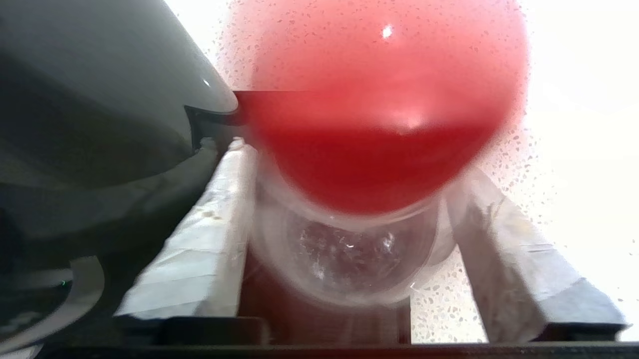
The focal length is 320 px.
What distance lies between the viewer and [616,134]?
0.773 feet

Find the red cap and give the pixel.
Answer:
(385, 100)

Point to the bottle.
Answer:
(349, 254)

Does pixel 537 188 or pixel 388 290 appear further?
pixel 537 188

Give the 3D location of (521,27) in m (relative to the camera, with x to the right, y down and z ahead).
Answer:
(0.163, -0.125, 0.259)

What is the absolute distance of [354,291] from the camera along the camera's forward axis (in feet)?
0.62

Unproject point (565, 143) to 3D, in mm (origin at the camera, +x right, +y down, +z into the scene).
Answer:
(182, -28, 237)

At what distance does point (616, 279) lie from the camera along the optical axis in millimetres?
215

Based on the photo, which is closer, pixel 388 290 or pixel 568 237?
pixel 388 290

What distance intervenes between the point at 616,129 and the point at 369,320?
0.23 meters

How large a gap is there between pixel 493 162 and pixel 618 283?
0.369ft

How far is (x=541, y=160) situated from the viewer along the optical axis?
0.773 feet

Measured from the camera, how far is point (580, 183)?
0.754 ft

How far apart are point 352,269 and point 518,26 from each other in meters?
0.24

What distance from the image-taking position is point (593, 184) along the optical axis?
22.9 cm

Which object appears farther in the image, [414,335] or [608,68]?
[608,68]

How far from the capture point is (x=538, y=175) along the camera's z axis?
23.3 cm

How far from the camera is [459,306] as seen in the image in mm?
217
